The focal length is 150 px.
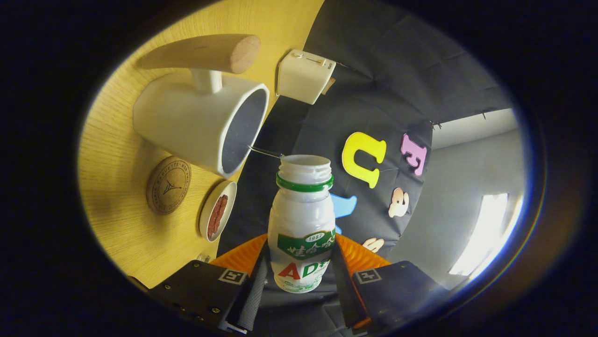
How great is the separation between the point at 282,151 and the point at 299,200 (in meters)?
0.69

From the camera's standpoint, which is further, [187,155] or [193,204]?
[193,204]

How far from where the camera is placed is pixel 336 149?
2.732ft

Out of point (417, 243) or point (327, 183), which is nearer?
point (327, 183)

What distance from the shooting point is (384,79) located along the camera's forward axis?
2.673 feet

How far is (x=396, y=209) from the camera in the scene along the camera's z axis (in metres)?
0.96

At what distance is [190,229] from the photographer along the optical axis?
0.23 meters

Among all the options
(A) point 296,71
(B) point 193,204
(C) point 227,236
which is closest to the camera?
(B) point 193,204

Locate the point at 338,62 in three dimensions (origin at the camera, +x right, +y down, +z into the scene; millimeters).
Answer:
(258, -926, 794)

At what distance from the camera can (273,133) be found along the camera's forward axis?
0.75 m

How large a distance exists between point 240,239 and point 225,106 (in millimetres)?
858

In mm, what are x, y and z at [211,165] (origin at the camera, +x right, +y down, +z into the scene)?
(-51, -6, 75)

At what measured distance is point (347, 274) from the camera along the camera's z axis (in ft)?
0.24

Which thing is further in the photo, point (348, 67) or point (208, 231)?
point (348, 67)

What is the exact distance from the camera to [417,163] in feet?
3.32

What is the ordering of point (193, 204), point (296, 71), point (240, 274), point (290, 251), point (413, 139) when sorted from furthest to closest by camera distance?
1. point (413, 139)
2. point (296, 71)
3. point (193, 204)
4. point (290, 251)
5. point (240, 274)

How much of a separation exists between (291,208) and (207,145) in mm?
67

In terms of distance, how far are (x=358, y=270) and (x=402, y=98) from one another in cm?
144.3

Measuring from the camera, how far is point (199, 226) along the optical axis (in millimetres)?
259

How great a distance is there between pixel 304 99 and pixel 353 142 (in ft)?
1.48

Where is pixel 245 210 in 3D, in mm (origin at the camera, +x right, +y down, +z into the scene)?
(-294, 211, 730)

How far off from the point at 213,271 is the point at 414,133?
1455 mm

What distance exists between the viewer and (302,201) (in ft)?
0.32
